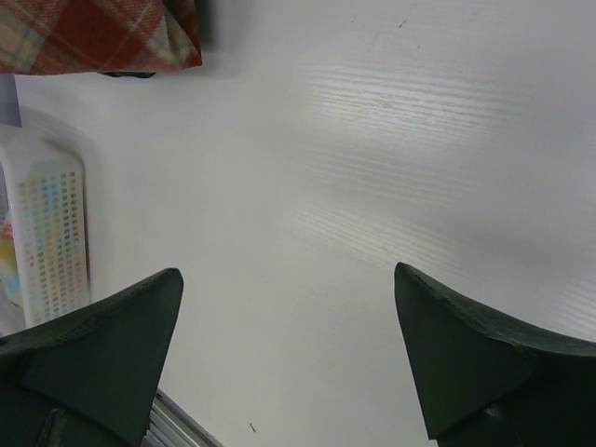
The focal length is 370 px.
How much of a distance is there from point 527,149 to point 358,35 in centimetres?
13.2

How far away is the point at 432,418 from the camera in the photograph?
0.353 feet

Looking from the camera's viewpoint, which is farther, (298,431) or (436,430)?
(298,431)

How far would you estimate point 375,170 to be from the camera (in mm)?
266

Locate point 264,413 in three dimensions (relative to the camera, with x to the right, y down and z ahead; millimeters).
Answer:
(-39, 210, 409)

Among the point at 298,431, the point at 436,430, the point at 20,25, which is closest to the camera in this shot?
the point at 436,430

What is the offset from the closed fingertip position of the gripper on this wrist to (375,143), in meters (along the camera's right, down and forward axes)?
(0.059, -0.078, 0.112)

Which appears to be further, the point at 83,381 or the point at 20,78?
the point at 20,78

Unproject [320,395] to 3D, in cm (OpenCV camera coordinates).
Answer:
(2.0, 16.2, 35.0)

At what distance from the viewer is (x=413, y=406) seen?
11.51 inches

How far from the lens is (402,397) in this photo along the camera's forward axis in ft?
0.973

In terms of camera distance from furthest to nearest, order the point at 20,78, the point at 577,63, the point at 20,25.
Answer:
the point at 20,78, the point at 20,25, the point at 577,63

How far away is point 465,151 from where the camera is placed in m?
0.229

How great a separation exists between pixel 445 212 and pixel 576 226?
0.071 m

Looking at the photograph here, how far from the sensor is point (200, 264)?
1.361ft

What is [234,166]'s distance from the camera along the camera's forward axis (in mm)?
349

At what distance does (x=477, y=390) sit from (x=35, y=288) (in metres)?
0.600

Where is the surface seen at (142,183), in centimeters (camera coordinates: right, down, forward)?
(-19.3, -5.2, 45.0)

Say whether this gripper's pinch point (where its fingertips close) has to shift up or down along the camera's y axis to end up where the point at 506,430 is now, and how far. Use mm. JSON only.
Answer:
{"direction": "down", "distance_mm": 21}

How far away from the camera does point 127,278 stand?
1.732 feet

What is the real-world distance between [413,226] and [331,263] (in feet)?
0.258

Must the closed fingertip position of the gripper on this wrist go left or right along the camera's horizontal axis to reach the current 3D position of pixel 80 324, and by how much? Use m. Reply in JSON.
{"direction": "left", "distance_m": 0.047}

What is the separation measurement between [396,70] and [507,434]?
0.224 metres

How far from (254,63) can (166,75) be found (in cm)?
12.3

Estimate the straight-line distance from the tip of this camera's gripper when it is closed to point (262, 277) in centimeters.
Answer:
21.6

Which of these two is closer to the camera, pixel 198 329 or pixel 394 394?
pixel 394 394

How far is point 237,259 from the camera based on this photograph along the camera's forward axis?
1.235ft
